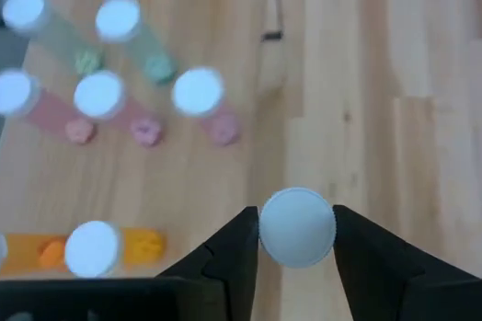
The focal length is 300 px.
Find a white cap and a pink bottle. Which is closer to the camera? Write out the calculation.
White cap: at (297, 219), depth ~ 9.6 cm
Pink bottle: at (17, 99), depth ~ 16.5 cm
Depths: 9.6 < 16.5
Closer: white cap
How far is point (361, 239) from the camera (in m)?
0.08
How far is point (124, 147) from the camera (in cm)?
21.9
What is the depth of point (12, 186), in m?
0.22
